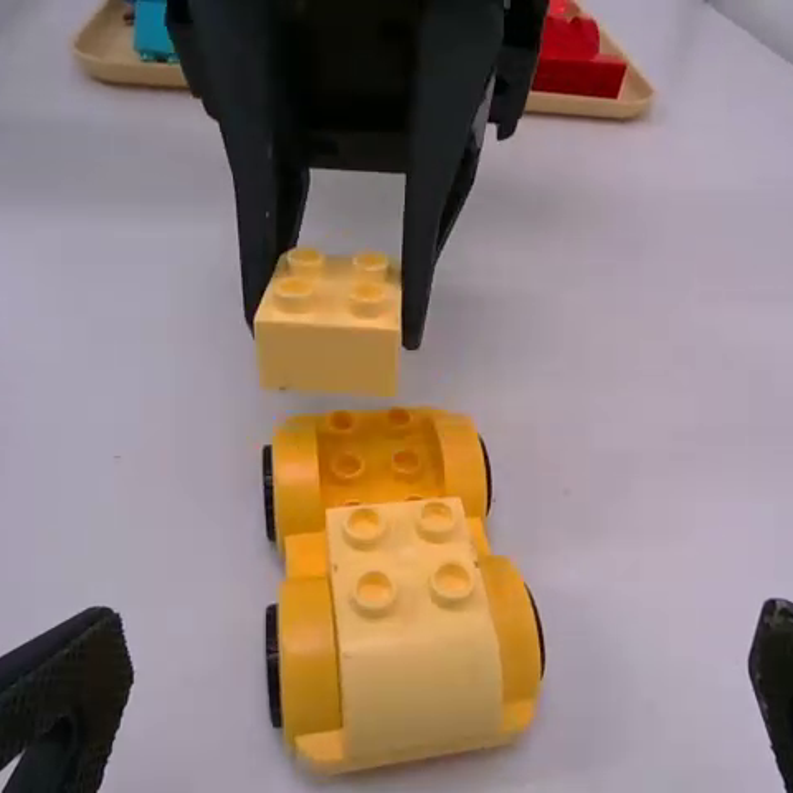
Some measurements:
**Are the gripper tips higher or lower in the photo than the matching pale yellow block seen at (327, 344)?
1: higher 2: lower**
2

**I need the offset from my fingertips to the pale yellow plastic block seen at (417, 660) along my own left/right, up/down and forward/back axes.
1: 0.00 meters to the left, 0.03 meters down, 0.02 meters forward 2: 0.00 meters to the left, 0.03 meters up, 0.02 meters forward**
1

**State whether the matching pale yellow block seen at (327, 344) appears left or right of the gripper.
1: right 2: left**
2

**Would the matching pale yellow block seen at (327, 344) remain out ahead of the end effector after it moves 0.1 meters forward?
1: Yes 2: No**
2

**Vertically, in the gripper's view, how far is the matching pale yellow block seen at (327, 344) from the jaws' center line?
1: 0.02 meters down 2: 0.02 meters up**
2

